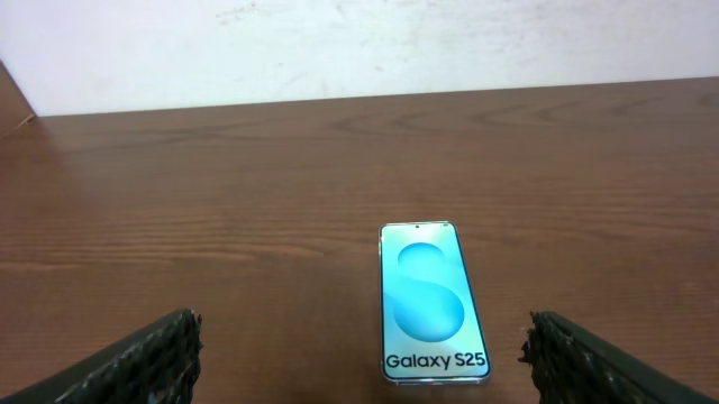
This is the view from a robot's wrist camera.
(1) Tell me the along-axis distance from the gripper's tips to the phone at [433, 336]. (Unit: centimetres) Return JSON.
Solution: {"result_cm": 11.3}
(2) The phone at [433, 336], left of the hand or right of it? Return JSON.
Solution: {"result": "right"}
